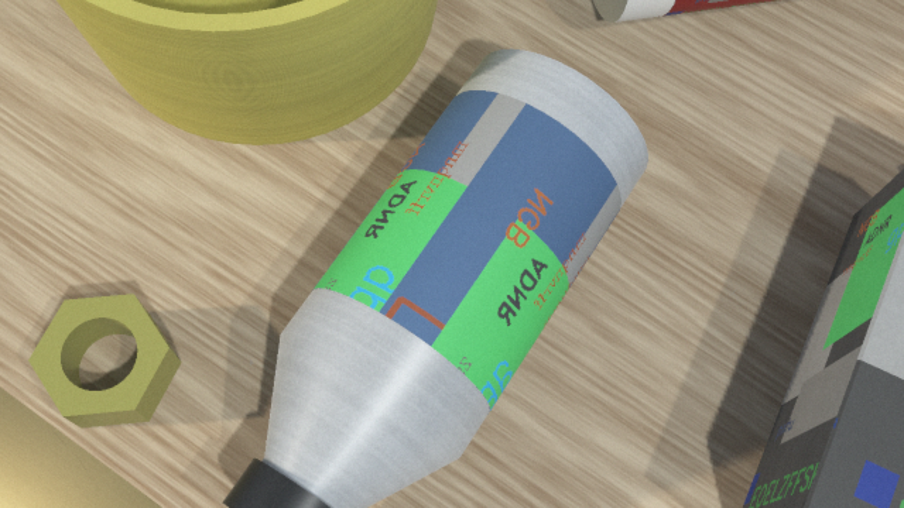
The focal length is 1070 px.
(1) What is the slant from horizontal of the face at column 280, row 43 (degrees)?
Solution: 86 degrees
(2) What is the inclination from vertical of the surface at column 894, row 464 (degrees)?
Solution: 90 degrees
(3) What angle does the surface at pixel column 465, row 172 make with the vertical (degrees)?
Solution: 73 degrees
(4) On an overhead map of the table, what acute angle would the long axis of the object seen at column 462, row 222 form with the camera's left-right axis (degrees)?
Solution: 57 degrees
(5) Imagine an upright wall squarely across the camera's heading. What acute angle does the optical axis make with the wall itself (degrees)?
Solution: 20 degrees
